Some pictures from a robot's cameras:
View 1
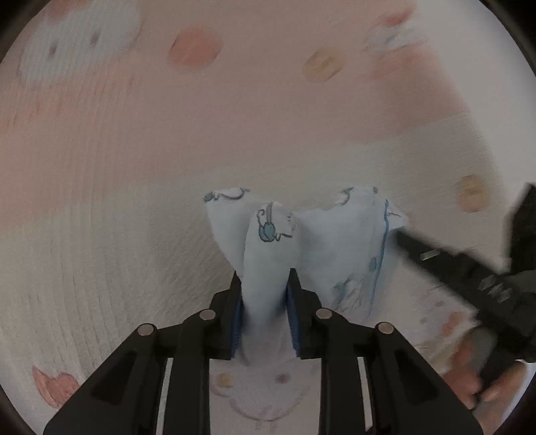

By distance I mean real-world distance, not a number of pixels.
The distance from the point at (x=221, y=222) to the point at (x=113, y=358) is 82 mm.
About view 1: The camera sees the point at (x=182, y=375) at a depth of 47 mm.
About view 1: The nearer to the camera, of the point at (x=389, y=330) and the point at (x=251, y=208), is the point at (x=389, y=330).
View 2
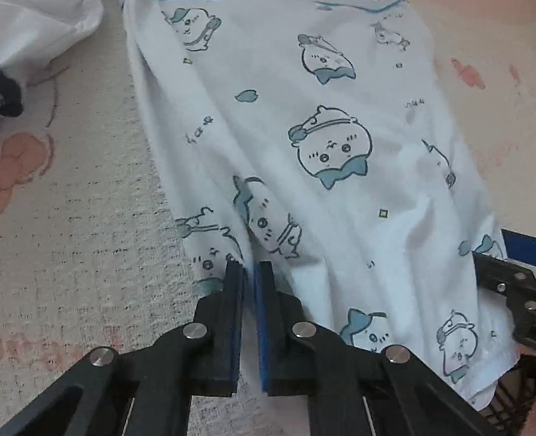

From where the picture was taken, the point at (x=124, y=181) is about 140 mm away.
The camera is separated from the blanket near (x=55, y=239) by 122 mm.
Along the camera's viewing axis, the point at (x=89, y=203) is 132 mm out.
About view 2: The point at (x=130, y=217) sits 136 mm from the camera.
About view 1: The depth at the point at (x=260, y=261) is 98 mm.
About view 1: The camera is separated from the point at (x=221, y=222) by 103 mm.
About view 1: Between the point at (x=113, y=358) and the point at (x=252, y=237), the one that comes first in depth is the point at (x=113, y=358).
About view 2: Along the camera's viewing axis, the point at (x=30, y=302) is 110 mm out.
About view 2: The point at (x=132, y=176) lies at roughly 141 mm from the camera.
